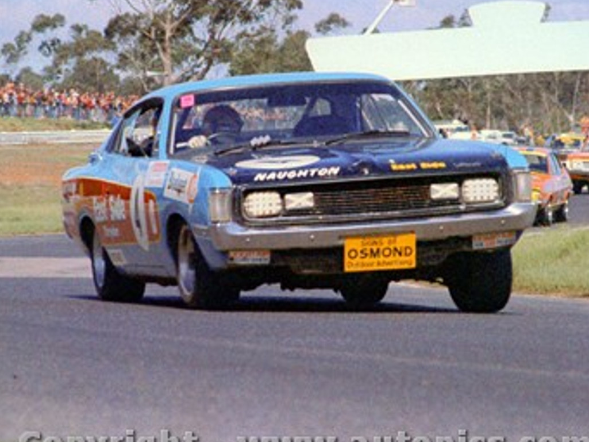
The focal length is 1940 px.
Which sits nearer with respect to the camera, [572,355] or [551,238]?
[572,355]

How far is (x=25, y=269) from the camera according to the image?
65.8 ft

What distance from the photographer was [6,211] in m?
40.0

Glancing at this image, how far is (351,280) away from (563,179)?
22159 millimetres

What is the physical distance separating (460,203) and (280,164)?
103 centimetres

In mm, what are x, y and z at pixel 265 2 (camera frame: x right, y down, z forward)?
(-1065, -7956, 70397)

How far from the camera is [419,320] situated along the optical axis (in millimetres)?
10130

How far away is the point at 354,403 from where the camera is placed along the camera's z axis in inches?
258

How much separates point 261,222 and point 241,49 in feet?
203

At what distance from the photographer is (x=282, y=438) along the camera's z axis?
5.83 m

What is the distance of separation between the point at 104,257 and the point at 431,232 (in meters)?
3.27

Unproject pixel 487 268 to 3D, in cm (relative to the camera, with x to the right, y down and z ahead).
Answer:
(111, 27, 1116)

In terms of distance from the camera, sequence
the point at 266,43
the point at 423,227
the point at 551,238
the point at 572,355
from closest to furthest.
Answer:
the point at 572,355, the point at 423,227, the point at 551,238, the point at 266,43

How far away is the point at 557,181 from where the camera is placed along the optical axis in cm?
3202

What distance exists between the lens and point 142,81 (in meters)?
79.8

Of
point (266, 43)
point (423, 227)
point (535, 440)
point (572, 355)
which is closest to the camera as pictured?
point (535, 440)

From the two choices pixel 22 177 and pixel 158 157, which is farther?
pixel 22 177

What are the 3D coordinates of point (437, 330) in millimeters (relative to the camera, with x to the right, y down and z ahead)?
(697, 534, 9474)

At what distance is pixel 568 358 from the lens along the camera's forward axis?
8.03 m

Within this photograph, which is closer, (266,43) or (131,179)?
(131,179)

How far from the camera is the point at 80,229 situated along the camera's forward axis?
13.6m

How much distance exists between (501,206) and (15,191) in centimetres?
3927

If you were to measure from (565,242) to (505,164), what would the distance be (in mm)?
9113
